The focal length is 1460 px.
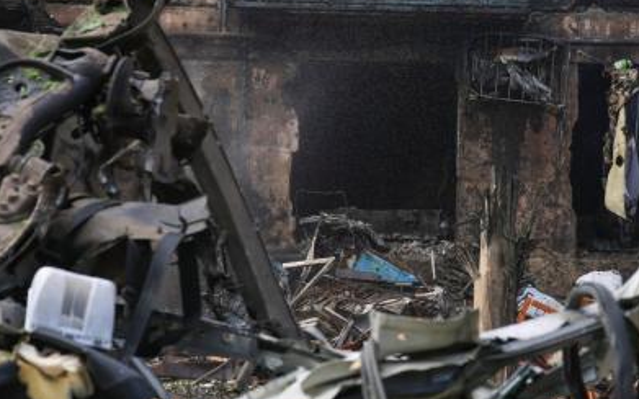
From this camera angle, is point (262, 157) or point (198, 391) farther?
point (262, 157)

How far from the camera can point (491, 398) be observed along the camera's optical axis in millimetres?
4571

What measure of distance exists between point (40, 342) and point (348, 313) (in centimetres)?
1271

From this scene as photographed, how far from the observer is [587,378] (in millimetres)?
4381

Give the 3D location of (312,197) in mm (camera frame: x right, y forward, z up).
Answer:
(-90, 21253, 36)

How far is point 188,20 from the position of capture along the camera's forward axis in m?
19.1

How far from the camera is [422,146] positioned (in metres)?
21.5

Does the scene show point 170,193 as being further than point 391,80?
No

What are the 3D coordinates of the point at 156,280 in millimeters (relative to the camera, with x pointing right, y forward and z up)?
(-533, 4813, -265)

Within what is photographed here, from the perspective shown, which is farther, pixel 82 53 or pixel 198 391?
pixel 198 391

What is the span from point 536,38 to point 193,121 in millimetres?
13041

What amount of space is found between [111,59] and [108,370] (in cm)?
203

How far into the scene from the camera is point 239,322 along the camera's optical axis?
19.0 feet

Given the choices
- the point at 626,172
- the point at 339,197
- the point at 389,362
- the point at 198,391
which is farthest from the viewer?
the point at 339,197

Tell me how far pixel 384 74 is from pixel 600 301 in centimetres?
1623

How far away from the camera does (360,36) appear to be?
19.1 metres

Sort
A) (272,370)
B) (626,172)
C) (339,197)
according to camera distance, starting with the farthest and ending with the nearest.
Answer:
(339,197) → (626,172) → (272,370)

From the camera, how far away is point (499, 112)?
18.9m

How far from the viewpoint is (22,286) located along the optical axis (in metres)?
4.80

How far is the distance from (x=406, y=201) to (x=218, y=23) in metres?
4.54

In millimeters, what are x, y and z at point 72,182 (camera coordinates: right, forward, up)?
(-908, 5449, 63)

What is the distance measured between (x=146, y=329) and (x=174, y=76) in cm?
153

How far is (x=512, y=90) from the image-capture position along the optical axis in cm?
1866
